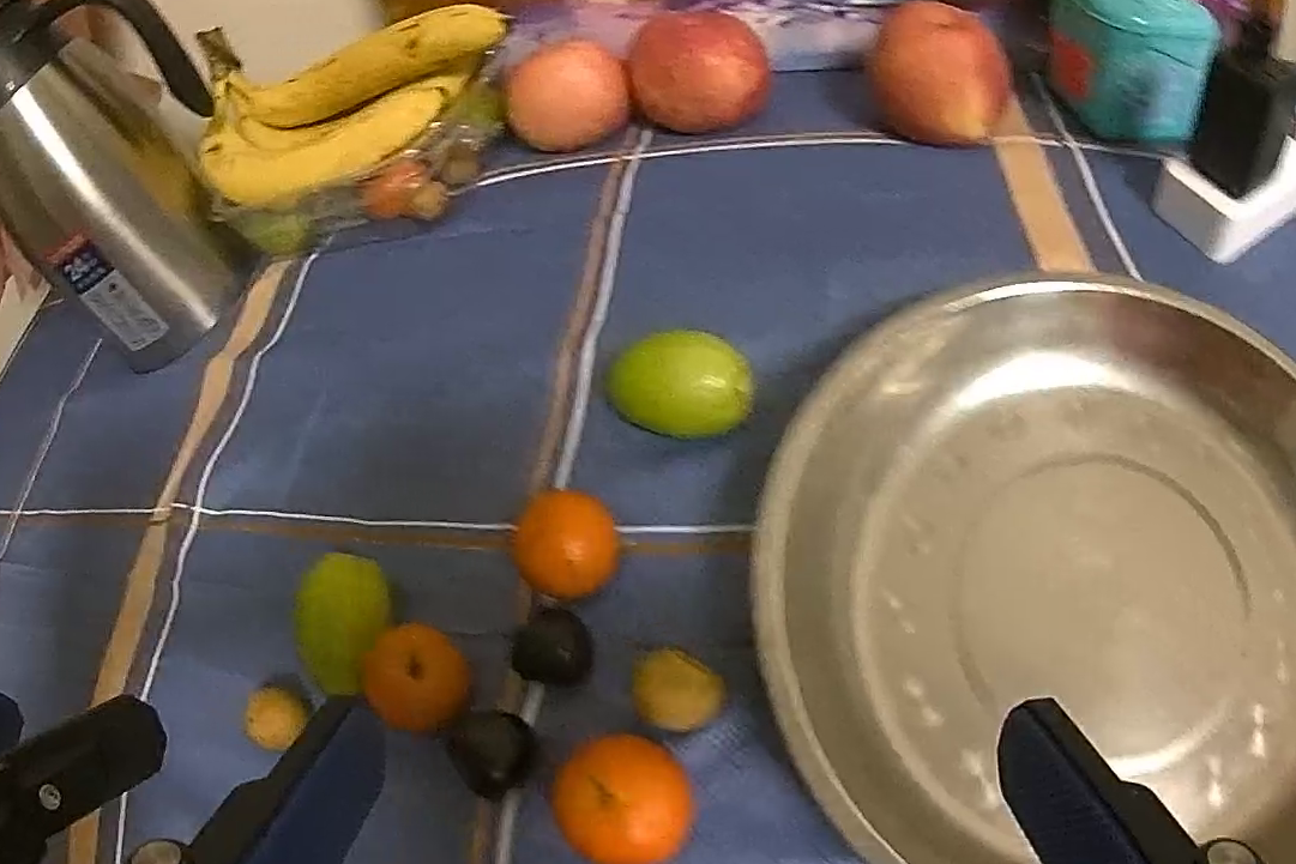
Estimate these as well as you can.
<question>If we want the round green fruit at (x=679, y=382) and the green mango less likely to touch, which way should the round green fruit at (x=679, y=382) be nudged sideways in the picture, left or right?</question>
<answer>right</answer>
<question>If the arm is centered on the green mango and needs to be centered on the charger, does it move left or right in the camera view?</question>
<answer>right</answer>
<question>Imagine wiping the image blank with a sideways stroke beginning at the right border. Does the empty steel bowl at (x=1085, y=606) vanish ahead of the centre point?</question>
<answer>yes</answer>
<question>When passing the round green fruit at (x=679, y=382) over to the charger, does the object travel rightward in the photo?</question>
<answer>yes</answer>
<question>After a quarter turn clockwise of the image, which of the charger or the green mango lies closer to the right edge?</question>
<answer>the charger</answer>
